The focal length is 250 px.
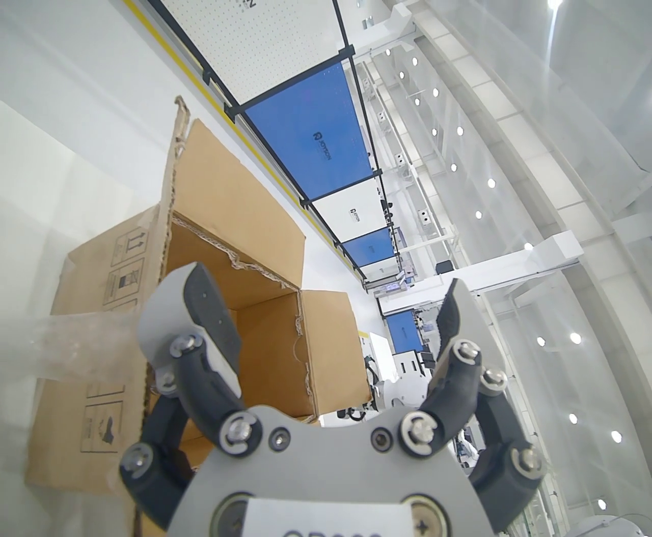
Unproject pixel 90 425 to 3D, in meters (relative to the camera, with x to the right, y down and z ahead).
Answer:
(-0.176, 0.115, 0.163)

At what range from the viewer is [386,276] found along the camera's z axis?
18.321 feet

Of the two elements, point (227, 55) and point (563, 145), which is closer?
point (227, 55)

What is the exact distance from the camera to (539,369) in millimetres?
5371

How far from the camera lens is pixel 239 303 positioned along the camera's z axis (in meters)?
0.499

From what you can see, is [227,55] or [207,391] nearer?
[207,391]

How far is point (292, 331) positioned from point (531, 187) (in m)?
6.448

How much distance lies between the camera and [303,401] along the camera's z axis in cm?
43.1

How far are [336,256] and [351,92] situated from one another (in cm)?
258.3

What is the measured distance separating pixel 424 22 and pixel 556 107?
408.5cm

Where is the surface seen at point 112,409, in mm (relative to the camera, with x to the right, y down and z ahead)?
(-154, 99, 160)

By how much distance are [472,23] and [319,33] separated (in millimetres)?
5868

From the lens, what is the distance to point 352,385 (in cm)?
48.7

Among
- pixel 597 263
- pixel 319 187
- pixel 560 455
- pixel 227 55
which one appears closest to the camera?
pixel 227 55

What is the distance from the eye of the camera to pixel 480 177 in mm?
5847

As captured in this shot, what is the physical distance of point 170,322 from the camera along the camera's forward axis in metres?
0.083

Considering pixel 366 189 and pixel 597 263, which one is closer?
pixel 366 189

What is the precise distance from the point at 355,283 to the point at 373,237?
117.7 centimetres

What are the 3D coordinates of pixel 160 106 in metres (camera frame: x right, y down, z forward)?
(-0.969, -0.918, 1.307)

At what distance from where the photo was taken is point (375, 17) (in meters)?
5.977

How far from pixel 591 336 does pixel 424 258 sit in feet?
12.538

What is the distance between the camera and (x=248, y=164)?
84.79 inches

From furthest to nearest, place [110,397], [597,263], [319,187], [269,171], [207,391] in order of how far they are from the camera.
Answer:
[597,263] → [319,187] → [269,171] → [110,397] → [207,391]
